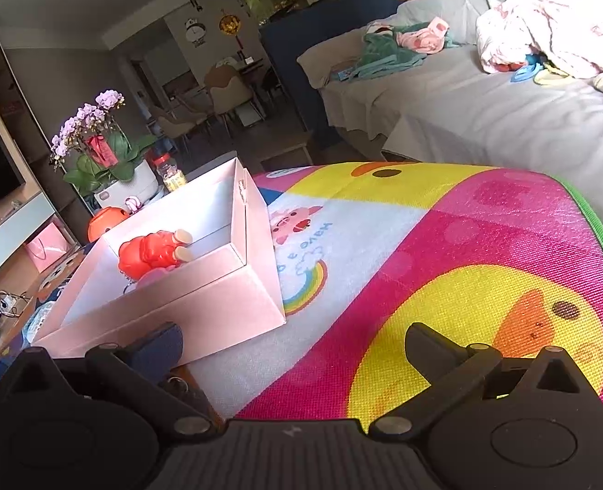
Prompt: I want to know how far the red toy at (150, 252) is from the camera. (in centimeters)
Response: 32.6cm, roughly.

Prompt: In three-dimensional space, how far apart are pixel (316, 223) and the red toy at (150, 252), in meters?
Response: Looks like 0.172m.

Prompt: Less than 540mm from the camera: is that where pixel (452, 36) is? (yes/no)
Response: no

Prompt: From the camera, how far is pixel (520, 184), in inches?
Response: Looks like 8.7in.

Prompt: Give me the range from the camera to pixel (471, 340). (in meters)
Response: Approximately 0.143m.

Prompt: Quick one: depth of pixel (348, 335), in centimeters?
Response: It's about 18.6cm away.

